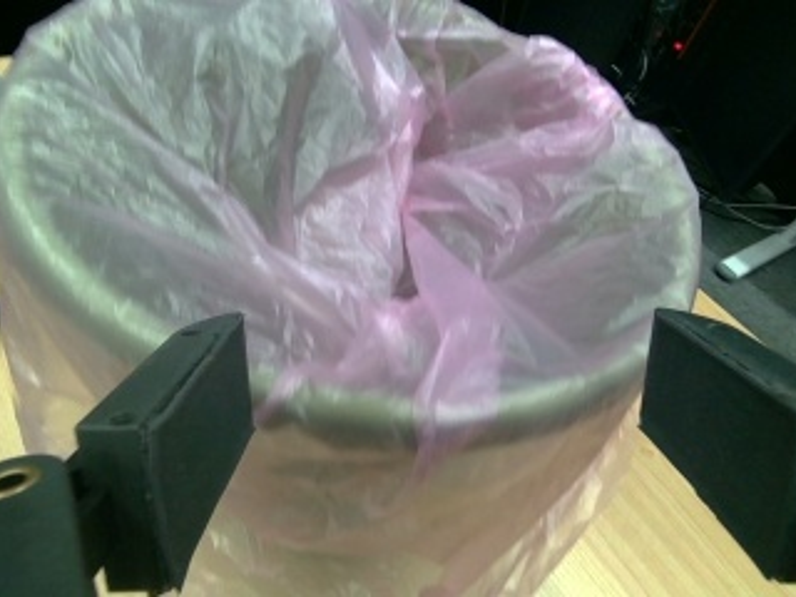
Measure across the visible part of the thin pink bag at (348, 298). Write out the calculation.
True size ≈ 19.5 cm
Edge pixels: (1, 298), (690, 298)
Size in pixels = 690 - 1 = 689 px
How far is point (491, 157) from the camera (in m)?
0.22
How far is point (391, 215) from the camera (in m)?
0.20
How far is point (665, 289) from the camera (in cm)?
16.1
